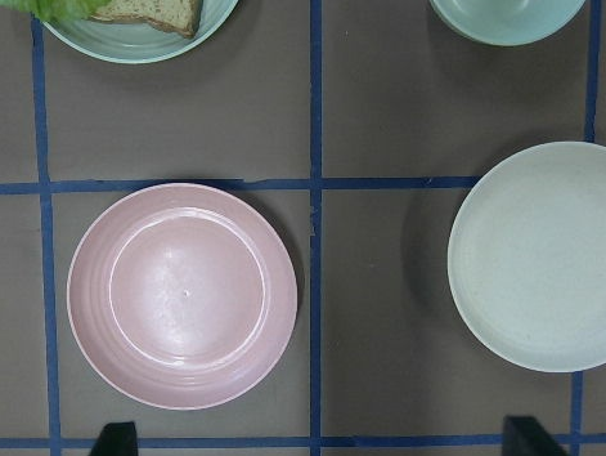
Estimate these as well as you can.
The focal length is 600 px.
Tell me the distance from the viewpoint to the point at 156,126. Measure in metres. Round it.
0.53
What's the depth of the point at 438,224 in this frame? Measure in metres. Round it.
0.55
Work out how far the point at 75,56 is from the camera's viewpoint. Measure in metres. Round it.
0.51
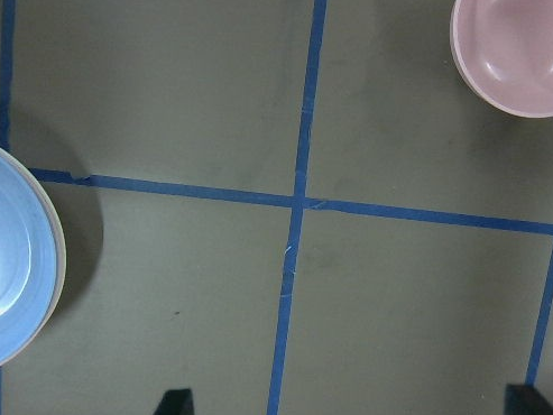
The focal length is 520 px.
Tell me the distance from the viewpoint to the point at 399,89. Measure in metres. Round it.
0.43
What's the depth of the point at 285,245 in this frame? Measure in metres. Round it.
0.45
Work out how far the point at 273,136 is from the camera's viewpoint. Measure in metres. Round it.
0.44
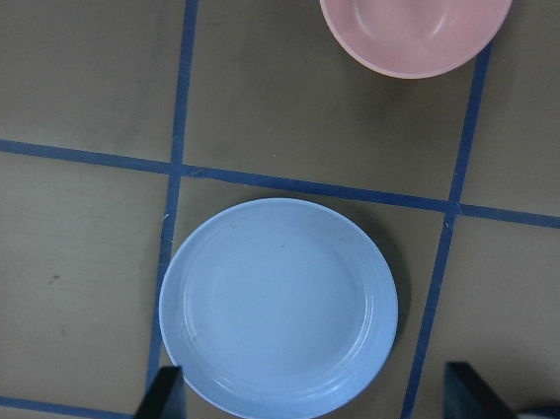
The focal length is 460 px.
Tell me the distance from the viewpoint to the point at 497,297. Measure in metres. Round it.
0.41
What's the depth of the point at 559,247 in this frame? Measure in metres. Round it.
0.40
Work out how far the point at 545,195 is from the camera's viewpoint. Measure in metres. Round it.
0.39
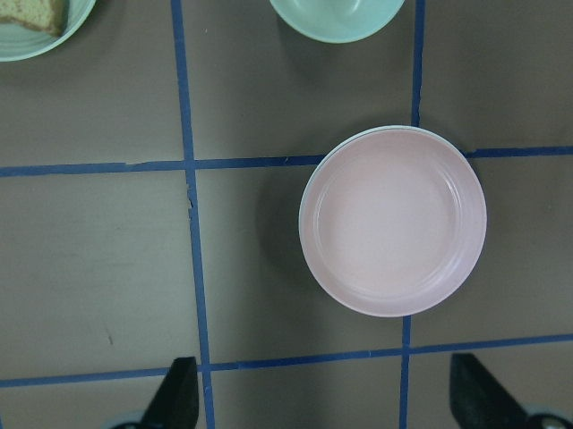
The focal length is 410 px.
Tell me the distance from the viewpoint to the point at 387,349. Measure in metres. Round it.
0.53
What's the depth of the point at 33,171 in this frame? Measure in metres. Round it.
0.44
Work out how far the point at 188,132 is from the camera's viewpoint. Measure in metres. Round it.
0.45
